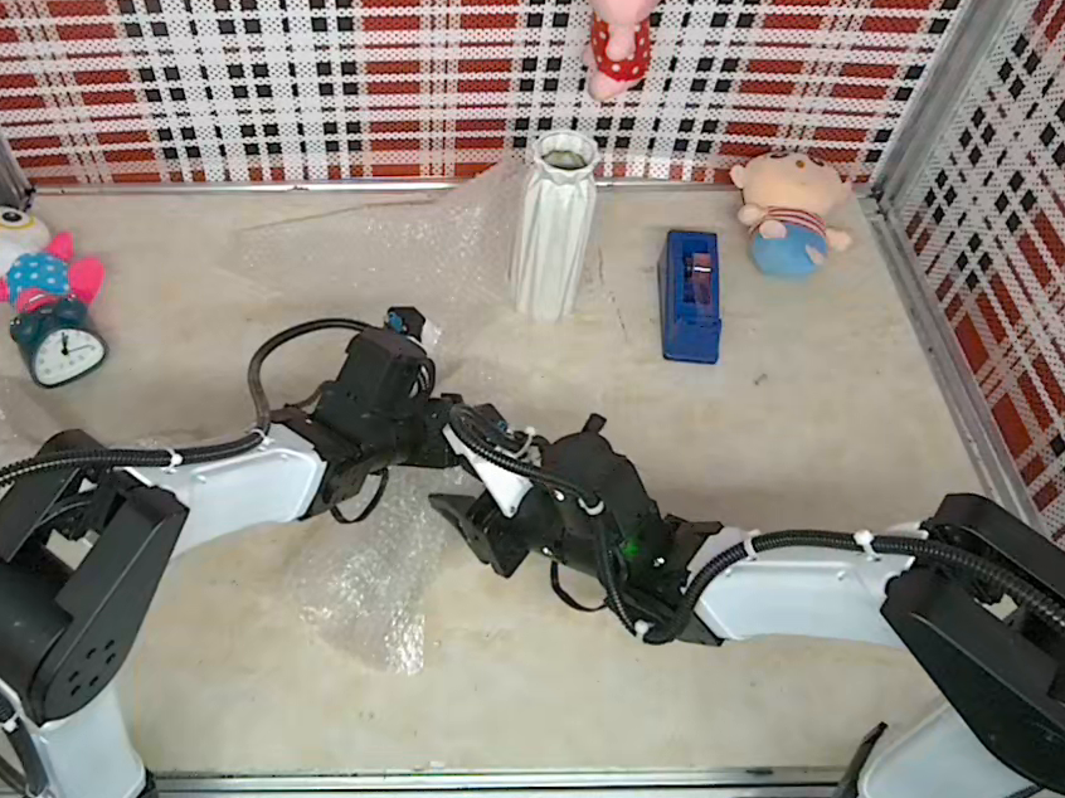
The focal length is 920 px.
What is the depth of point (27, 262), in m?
1.083
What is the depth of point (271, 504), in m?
0.633
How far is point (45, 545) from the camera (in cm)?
54.4
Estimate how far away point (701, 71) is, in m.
1.161
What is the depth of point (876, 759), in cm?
64.0
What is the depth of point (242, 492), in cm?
60.2
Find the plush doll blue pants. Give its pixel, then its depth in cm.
(791, 204), 114.3 cm
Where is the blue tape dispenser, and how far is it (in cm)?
(693, 327), 102.2 cm
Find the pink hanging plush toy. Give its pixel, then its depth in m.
(622, 1), 0.939 m
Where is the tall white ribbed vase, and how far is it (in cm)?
(553, 229), 97.8 cm
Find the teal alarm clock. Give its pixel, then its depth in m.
(61, 342), 1.015 m
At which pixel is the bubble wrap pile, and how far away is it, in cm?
(446, 258), 110.1 cm
